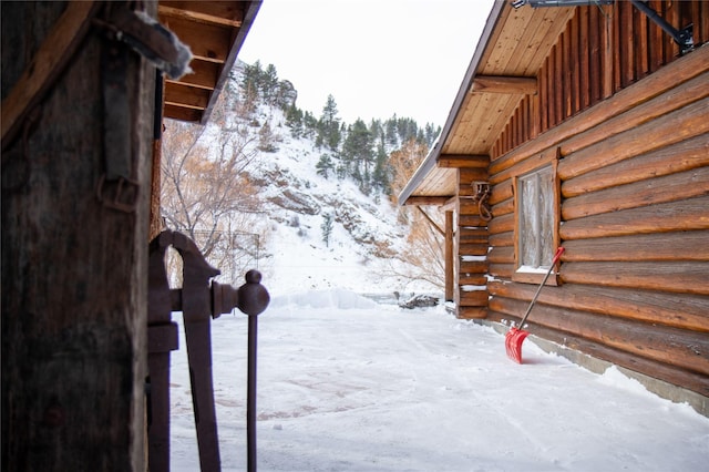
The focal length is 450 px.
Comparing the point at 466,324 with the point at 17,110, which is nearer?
the point at 17,110

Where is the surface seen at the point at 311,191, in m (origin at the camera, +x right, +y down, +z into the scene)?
(-4.61, -4.85, 48.84)

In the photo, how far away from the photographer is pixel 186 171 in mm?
12922

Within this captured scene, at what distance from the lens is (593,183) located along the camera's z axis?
5.29 metres

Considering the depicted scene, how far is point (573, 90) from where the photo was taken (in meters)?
5.89

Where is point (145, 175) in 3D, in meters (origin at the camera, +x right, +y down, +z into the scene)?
(-0.50, -0.14, 1.08)

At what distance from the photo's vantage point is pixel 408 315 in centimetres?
1113

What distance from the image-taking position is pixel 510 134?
7.93 meters

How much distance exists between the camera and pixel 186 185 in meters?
12.9

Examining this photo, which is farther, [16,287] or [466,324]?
[466,324]

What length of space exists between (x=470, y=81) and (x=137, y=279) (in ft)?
22.1

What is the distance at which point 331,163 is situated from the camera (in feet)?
177

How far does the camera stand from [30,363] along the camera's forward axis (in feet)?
3.15

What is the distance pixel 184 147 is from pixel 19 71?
40.7 ft

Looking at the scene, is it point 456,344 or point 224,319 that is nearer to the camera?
point 456,344

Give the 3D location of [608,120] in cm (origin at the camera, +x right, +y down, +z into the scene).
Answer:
(285, -130, 507)

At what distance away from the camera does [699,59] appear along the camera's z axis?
3.73m

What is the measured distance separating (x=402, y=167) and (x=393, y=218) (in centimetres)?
3285

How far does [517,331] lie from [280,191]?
139ft

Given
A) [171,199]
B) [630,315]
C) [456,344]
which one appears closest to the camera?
[630,315]

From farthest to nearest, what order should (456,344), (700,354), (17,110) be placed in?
1. (456,344)
2. (700,354)
3. (17,110)

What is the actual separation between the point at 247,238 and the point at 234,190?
114 inches

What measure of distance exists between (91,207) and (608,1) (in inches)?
215
